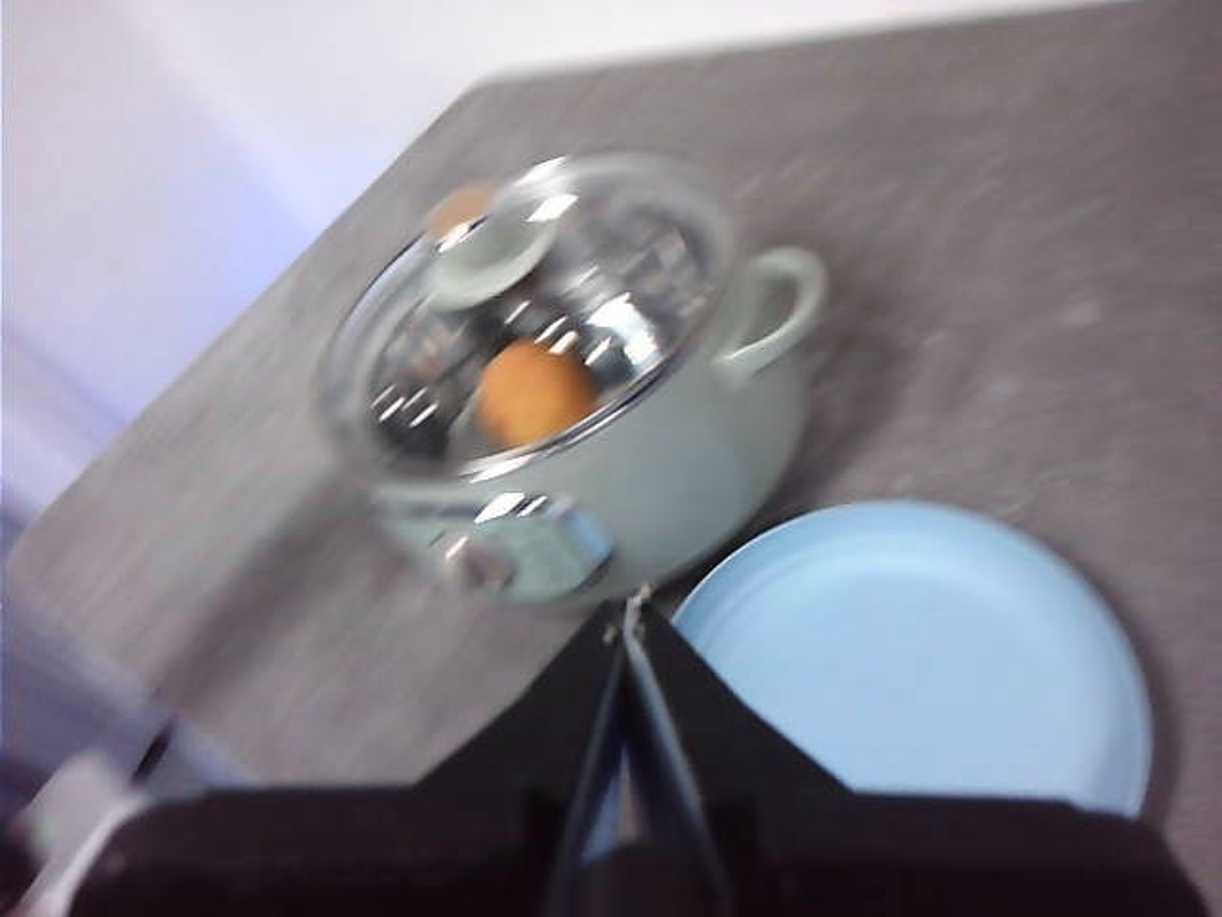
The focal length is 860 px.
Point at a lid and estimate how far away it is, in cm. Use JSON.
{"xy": [604, 310], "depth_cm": 52.0}
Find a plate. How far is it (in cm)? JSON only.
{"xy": [923, 648], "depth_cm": 38.3}
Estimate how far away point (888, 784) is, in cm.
35.3
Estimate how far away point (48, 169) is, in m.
1.15
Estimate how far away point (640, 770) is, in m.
0.11
